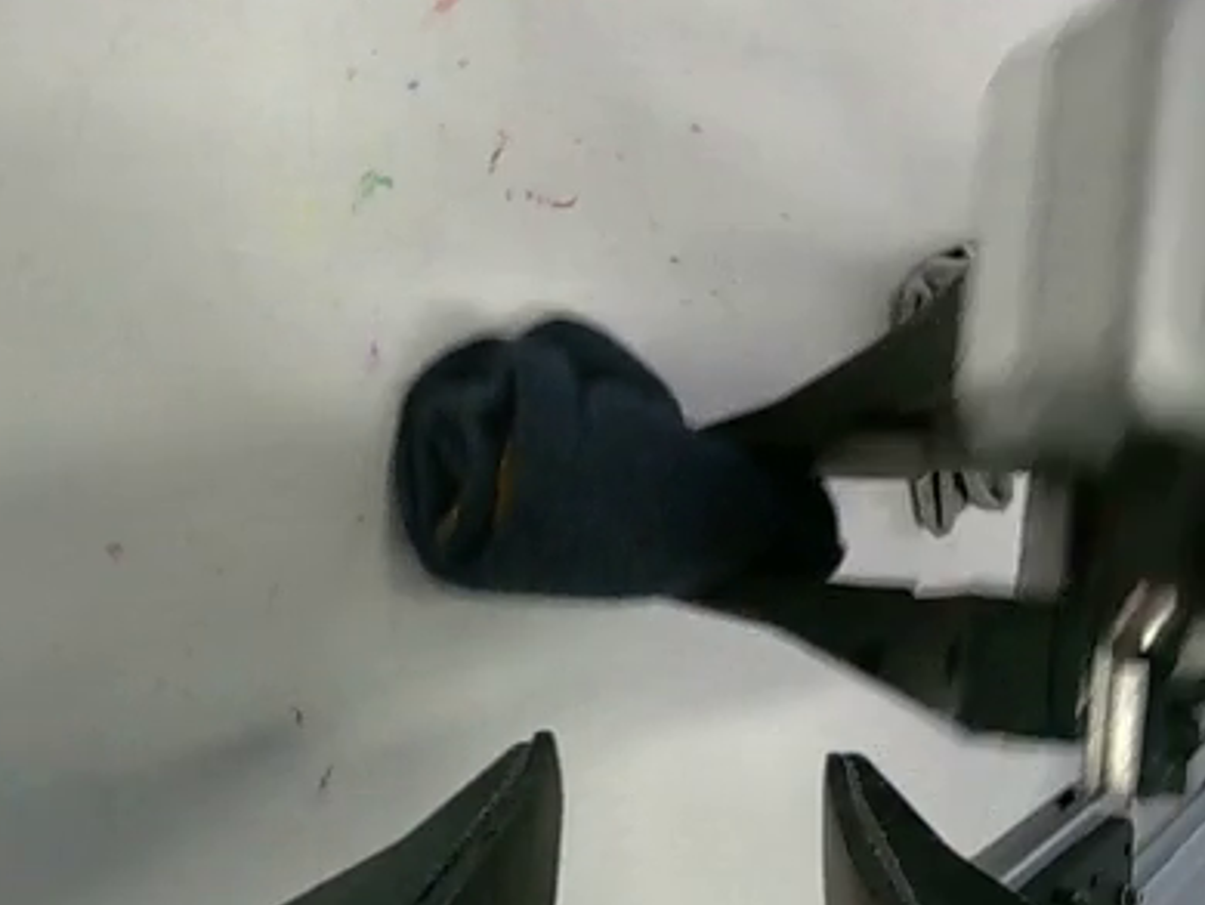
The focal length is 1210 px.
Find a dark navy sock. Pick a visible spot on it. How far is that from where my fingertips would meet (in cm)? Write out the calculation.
Where the fingertips would meet: at (689, 772), depth ≈ 14.9 cm
Dark navy sock: at (551, 474), depth ≈ 20.5 cm
Forward = object depth - fingertip depth = 20.5 - 14.9 = 5.6 cm
Right of the fingertips ≈ -2.6 cm
Down from the fingertips ≈ -4.4 cm
Total distance = √(forward² + right² + down²) = √(5.6² + (-2.6)² + (-4.4)²) = 7.6 cm
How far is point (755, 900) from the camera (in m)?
0.334
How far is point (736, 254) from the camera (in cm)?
29.7
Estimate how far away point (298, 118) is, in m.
0.200
